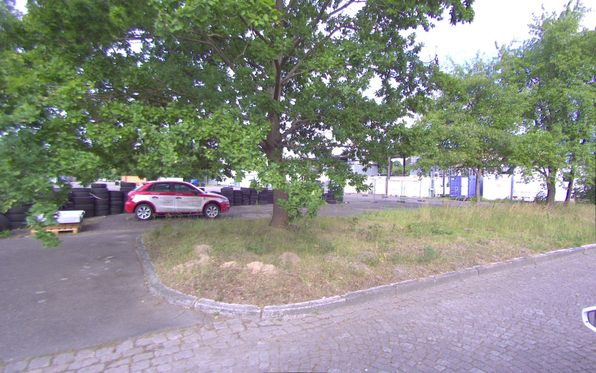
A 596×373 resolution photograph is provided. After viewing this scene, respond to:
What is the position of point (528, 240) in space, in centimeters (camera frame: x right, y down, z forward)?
(578, 126, 773)

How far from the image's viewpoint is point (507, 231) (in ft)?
29.1

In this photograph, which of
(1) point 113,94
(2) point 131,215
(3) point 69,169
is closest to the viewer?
(3) point 69,169

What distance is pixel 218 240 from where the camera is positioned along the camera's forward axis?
6632 mm

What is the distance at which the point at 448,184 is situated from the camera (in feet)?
126

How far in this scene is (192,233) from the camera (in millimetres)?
7275

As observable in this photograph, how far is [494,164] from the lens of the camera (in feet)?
58.6

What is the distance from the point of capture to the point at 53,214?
9.74ft

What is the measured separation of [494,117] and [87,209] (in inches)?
709

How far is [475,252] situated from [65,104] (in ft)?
24.5

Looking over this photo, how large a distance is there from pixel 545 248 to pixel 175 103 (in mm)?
8922

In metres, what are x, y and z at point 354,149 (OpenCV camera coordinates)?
(1.64, -1.14, 9.32)

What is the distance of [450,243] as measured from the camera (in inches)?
274

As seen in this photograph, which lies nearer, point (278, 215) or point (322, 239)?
point (322, 239)

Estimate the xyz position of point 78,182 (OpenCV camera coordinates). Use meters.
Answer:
(-2.68, -0.07, 3.69)

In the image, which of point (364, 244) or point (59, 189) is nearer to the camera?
point (59, 189)

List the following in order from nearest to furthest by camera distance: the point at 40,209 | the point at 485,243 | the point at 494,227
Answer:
the point at 40,209
the point at 485,243
the point at 494,227

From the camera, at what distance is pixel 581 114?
46.5ft

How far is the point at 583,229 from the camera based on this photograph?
9.89 m

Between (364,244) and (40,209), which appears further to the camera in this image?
(364,244)

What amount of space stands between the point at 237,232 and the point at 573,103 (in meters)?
16.4

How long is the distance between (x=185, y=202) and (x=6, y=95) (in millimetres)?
8500

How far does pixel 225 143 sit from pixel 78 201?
10.5m
